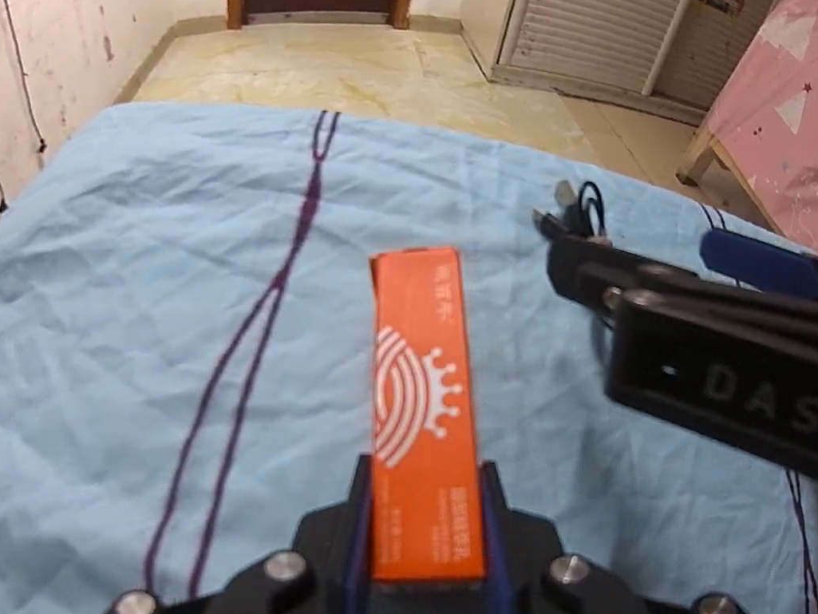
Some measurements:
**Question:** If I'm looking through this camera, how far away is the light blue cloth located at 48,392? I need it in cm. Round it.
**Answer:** Maybe 12 cm.

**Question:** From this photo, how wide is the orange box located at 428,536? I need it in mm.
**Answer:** Close to 22 mm.

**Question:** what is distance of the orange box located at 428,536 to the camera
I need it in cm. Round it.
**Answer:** Looks like 10 cm.

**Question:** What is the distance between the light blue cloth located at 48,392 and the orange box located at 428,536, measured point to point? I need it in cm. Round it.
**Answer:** Just about 12 cm.

